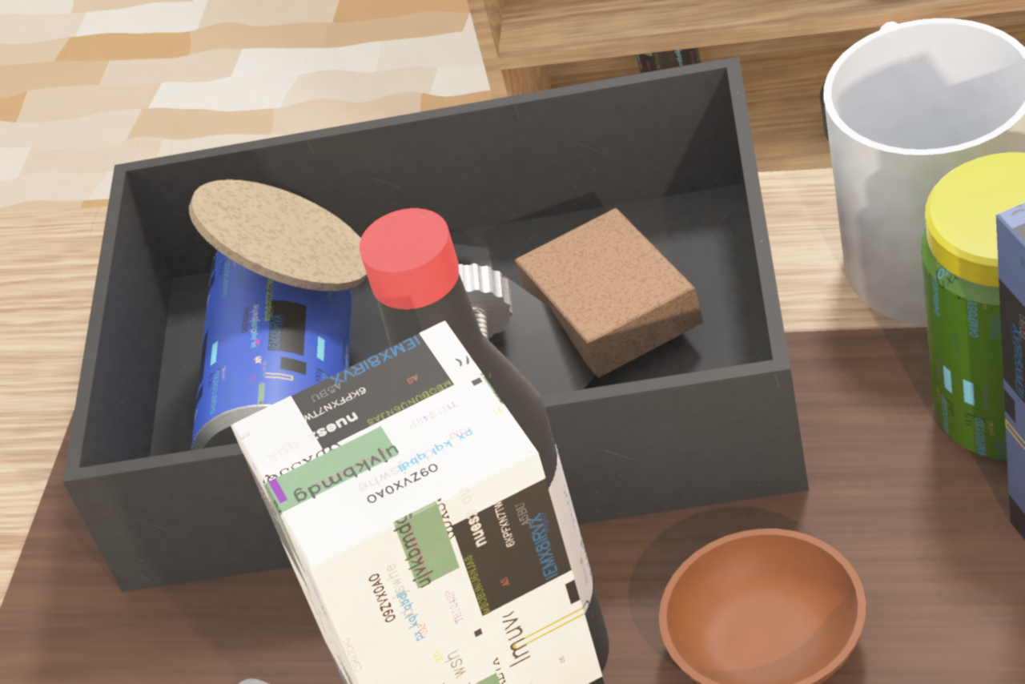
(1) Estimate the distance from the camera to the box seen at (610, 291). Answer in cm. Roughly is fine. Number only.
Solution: 93
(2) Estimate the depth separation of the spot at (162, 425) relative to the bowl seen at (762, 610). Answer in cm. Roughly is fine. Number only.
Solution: 14
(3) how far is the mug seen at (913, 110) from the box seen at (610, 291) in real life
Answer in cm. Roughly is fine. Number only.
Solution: 16
